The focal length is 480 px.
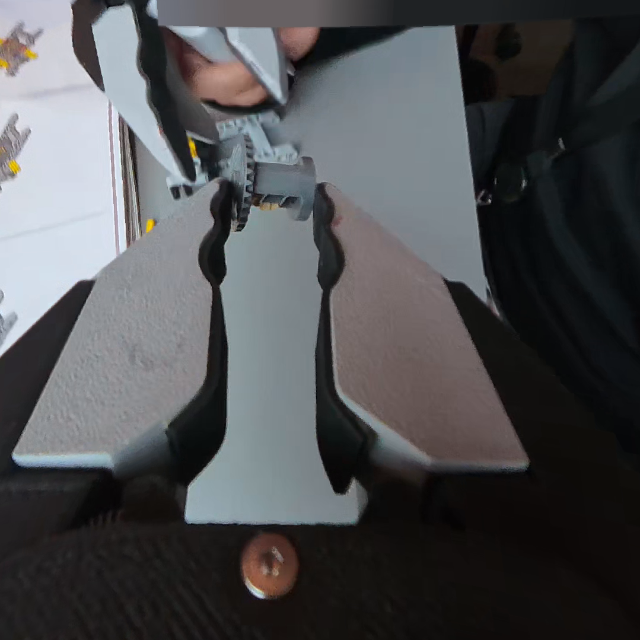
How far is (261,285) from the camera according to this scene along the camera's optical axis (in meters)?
0.277

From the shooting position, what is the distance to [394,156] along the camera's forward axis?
306 millimetres

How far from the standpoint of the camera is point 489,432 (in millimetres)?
74

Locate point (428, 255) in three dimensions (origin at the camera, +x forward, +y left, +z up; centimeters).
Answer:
(28.5, -6.2, 4.1)

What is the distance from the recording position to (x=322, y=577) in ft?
0.181

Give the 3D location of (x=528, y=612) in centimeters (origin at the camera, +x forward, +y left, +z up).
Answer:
(5.5, -2.0, -2.7)

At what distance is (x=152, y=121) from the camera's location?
0.545 ft

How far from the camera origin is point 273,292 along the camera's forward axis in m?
0.276

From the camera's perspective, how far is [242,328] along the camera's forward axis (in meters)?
0.270

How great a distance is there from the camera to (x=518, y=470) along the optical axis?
70mm

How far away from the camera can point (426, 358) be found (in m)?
0.083
